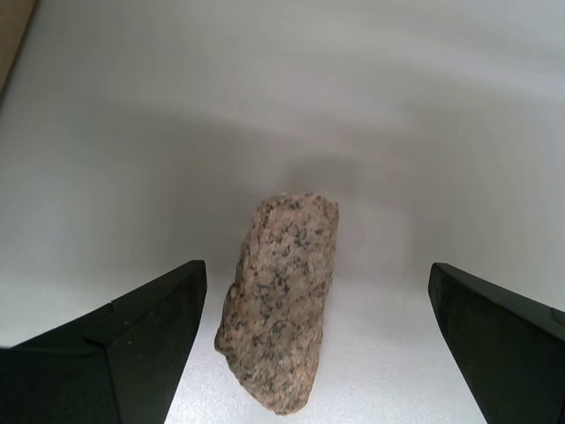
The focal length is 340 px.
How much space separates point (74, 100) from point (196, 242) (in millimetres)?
73

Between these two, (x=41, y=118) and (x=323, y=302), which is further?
(x=41, y=118)

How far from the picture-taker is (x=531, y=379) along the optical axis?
6.7cm

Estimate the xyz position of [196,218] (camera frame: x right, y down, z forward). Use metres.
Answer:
(-0.035, 0.002, 0.131)

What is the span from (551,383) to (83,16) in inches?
7.23

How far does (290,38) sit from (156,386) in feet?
0.417

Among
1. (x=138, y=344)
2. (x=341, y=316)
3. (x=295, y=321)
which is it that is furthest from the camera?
(x=341, y=316)

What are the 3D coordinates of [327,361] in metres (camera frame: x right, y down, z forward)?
(0.015, 0.056, 0.129)

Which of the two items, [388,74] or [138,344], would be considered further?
[388,74]

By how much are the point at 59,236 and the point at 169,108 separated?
0.064m

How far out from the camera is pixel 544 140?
0.444ft

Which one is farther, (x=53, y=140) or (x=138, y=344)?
(x=53, y=140)

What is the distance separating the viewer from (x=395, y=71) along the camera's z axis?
0.136 metres

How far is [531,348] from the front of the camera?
6.7 centimetres

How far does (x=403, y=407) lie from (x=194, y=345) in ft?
0.269

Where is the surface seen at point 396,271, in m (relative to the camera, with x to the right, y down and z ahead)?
(0.042, 0.022, 0.132)

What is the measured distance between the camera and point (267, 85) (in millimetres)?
134

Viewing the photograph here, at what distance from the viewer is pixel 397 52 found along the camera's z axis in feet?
0.446

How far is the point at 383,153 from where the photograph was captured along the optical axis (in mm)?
134

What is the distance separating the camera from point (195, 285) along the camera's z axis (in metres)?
0.096

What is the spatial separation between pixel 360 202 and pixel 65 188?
11.3 cm

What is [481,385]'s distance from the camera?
0.268 ft

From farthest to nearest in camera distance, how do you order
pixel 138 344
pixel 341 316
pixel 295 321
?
1. pixel 341 316
2. pixel 295 321
3. pixel 138 344
